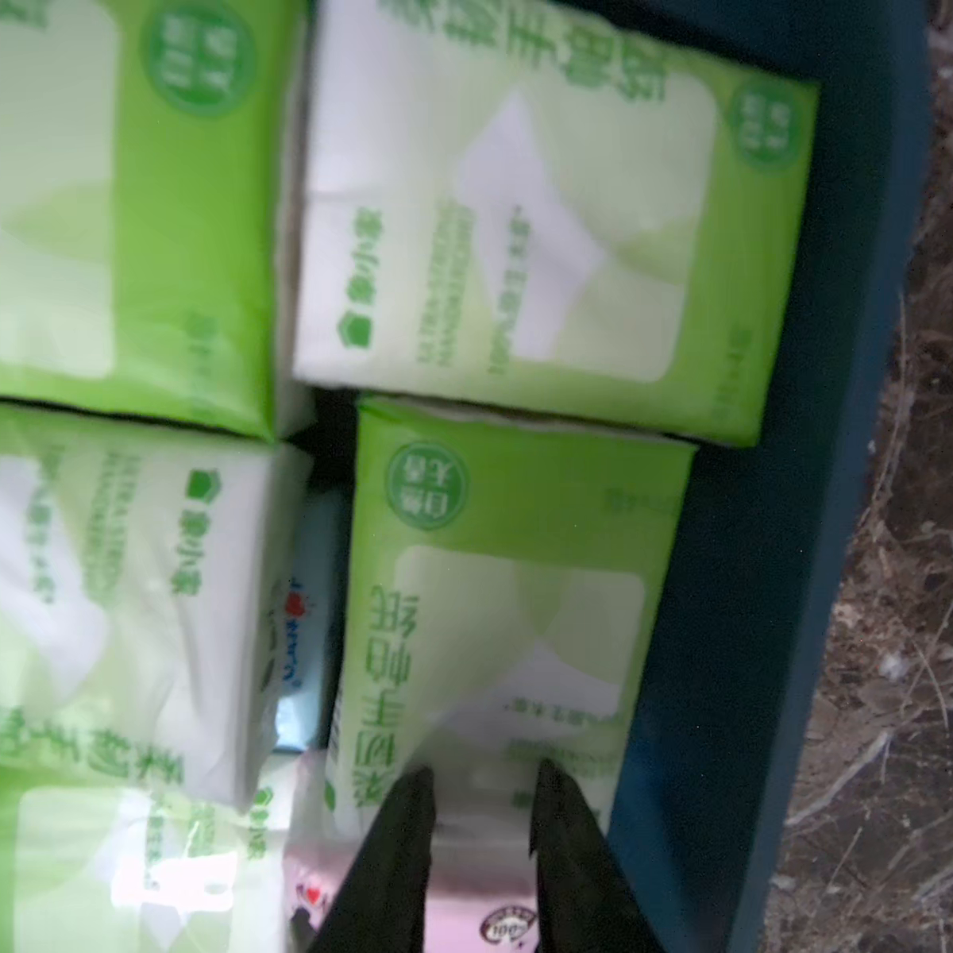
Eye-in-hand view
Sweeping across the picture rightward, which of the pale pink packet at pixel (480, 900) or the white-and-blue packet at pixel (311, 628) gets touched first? The white-and-blue packet
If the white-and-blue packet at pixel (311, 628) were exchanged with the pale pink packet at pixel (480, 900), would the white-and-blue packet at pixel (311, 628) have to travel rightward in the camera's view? Yes
